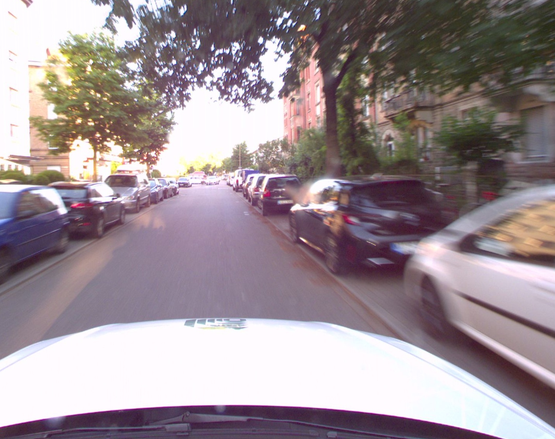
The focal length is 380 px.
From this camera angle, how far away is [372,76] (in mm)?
8608

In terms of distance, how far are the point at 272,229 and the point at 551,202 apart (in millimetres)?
8343

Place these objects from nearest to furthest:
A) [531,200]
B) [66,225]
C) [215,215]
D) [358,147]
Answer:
[531,200] < [66,225] < [215,215] < [358,147]

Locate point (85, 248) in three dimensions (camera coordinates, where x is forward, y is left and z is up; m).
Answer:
(8.04, 4.36, -0.68)

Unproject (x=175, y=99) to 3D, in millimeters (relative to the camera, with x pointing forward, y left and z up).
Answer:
(12119, 3493, 4004)

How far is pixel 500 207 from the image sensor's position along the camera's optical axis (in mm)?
3149

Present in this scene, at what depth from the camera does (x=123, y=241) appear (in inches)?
346

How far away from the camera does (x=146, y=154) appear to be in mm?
30059

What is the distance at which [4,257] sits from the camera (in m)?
5.18

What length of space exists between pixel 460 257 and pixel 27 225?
6160 mm

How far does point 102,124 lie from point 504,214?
17.5 m

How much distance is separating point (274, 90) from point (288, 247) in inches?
302

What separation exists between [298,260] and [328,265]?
982 mm

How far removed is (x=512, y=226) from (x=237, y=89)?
10237 millimetres

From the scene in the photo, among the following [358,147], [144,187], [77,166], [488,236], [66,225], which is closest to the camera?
[488,236]

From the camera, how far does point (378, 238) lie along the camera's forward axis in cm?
543

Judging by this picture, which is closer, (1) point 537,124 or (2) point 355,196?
(2) point 355,196

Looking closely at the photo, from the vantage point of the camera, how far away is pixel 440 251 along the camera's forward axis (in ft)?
12.1

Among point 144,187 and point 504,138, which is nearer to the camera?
point 504,138

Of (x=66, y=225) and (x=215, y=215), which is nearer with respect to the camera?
(x=66, y=225)

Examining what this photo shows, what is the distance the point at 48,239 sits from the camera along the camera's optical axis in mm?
6542

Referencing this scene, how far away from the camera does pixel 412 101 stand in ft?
69.0

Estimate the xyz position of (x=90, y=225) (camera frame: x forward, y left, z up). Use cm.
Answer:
(866, 459, -16)
